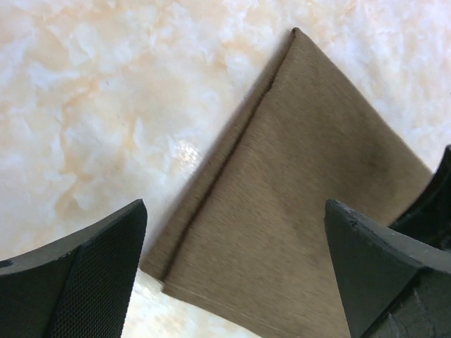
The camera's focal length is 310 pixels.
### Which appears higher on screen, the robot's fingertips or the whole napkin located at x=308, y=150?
The whole napkin located at x=308, y=150

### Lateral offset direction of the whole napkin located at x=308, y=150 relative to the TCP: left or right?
Right

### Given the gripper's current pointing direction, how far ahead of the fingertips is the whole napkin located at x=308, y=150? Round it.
Roughly 12 cm

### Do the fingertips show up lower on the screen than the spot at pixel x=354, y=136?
Yes

